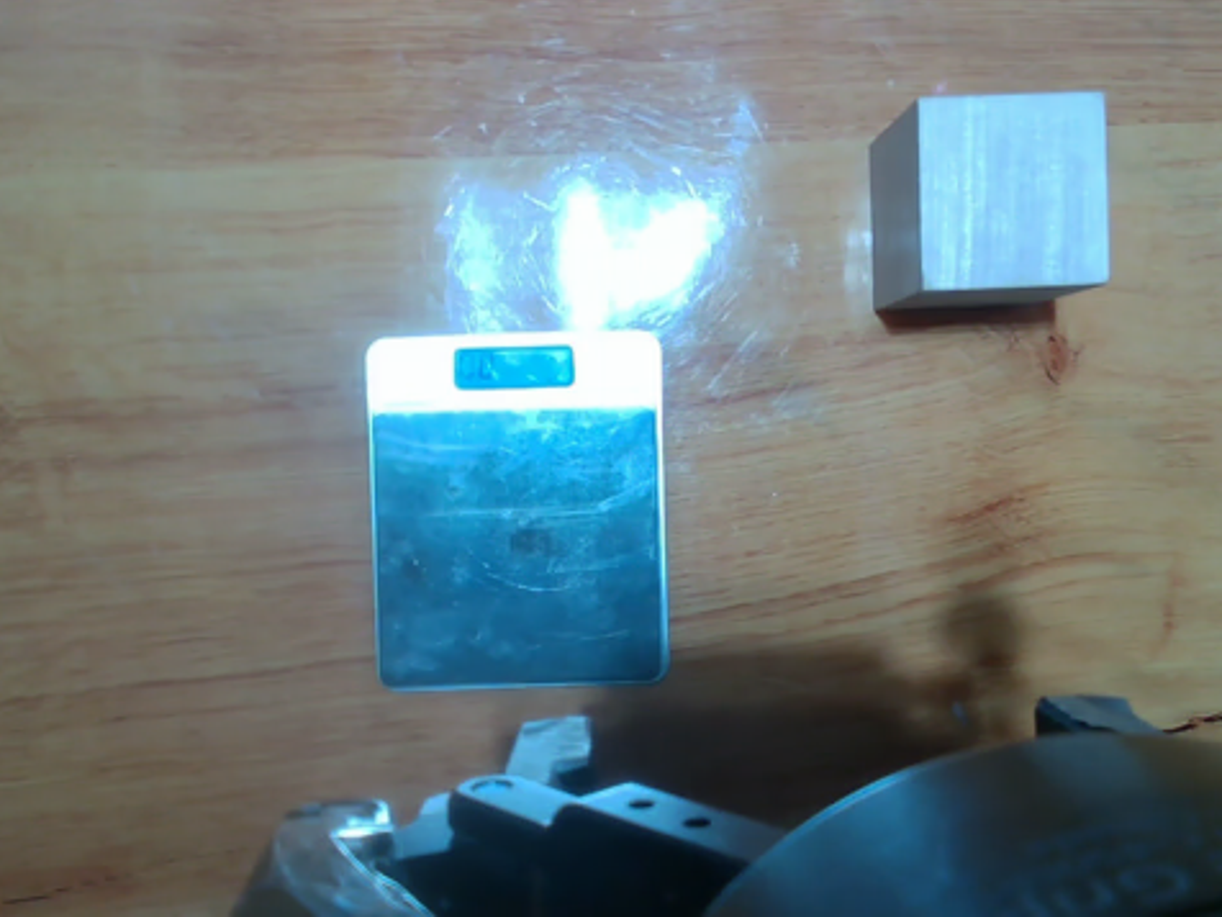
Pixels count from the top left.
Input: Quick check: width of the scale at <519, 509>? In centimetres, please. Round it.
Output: Somewhere near 10 centimetres.
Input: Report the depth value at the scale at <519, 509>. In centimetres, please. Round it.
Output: About 41 centimetres.
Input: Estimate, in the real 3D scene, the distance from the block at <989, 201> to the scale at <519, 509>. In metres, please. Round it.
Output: About 0.19 metres apart.
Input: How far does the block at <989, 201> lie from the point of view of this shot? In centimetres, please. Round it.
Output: 36 centimetres or so.
